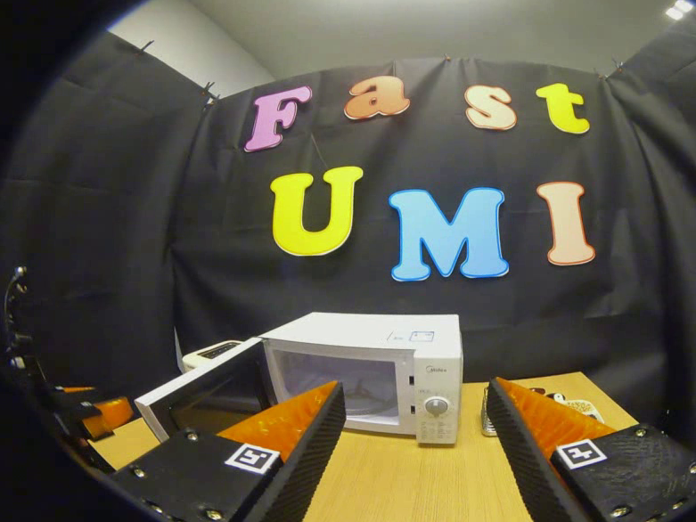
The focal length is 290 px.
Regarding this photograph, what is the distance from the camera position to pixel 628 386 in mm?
485

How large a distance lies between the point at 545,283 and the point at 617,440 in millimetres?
811

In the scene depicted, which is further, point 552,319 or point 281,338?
point 552,319

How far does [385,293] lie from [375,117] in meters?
0.689

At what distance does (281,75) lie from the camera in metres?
2.140

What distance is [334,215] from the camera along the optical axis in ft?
2.920

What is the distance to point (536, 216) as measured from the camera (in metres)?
0.710

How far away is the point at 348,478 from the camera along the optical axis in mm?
343

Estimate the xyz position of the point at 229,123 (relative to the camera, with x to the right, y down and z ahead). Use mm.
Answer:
(-574, -686, 1075)

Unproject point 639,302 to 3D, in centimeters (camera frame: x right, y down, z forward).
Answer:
(89.7, 15.0, 53.0)

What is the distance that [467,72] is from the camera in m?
0.811

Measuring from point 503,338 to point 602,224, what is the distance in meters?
0.537

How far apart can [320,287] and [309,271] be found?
0.225 ft

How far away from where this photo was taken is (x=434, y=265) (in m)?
0.798

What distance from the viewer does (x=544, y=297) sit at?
0.684 meters

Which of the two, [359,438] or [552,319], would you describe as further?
[552,319]

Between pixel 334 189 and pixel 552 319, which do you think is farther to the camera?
pixel 334 189

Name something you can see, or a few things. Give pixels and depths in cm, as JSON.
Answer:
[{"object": "microwave", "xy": [412, 367], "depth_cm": 45.1}]
